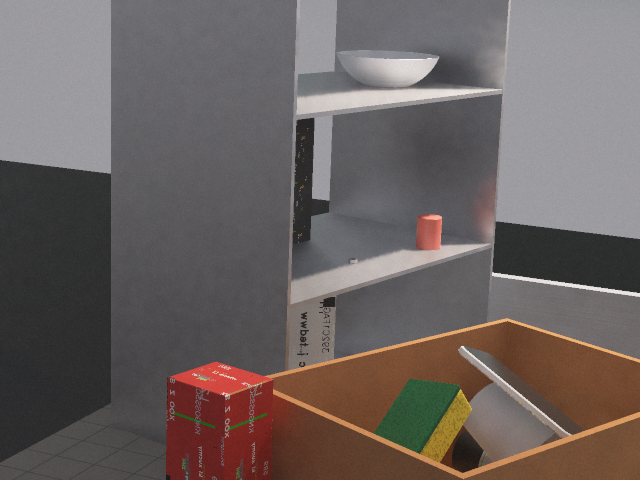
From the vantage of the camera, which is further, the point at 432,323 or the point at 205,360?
the point at 432,323

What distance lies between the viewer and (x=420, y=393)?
1.208 metres

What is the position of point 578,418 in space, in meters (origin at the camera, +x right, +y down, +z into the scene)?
(0.297, 0.205, 1.468)

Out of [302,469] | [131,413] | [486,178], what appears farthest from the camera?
[486,178]

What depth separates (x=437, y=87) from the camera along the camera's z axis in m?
1.685

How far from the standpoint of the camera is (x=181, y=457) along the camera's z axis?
47.65 inches

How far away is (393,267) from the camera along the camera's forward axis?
5.202 ft

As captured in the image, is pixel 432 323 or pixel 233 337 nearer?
pixel 233 337

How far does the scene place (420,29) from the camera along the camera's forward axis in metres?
1.753

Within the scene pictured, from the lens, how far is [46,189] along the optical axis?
6337 millimetres

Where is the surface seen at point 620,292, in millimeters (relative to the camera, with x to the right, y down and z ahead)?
(421, 74, 1788)

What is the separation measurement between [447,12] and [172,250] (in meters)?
0.521

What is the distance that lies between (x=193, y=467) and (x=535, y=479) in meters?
0.318

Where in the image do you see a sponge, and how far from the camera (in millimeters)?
(425, 417), 1179 millimeters

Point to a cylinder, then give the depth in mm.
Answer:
(428, 232), 1679 mm

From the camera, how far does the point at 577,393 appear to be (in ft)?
4.805

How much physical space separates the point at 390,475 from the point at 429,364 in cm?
33.1

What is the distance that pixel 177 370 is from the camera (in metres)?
1.524

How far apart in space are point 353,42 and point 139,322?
1.777 ft
